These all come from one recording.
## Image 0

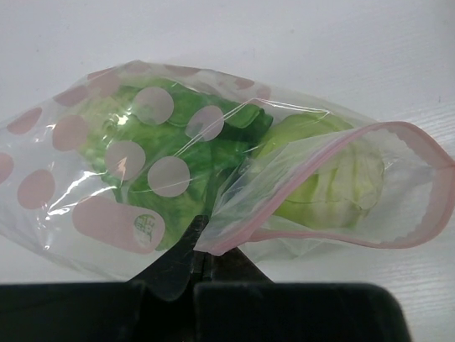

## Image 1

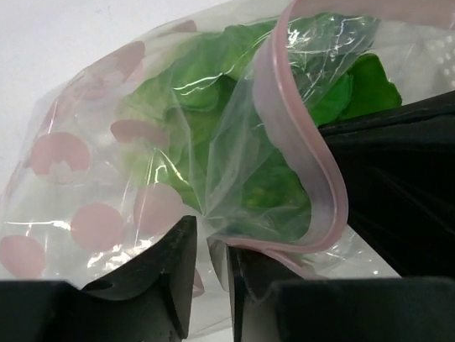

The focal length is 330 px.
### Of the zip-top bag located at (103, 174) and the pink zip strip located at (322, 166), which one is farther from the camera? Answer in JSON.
{"answer": "zip-top bag"}

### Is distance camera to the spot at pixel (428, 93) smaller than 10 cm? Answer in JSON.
{"answer": false}

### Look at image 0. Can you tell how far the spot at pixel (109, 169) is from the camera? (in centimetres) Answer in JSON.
{"answer_cm": 24}

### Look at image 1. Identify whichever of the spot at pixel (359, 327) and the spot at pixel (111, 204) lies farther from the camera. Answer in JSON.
{"answer": "spot at pixel (111, 204)"}

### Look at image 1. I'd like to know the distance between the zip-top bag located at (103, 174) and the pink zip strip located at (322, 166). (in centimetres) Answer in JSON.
{"answer_cm": 20}

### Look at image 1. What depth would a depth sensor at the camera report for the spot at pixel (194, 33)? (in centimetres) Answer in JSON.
{"answer_cm": 28}

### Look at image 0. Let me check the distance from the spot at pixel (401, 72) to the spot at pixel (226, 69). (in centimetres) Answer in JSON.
{"answer_cm": 15}

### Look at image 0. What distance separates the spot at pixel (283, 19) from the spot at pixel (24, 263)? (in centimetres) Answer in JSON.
{"answer_cm": 36}

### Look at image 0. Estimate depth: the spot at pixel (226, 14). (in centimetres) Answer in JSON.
{"answer_cm": 32}

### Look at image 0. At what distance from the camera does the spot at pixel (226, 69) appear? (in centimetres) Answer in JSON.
{"answer_cm": 32}

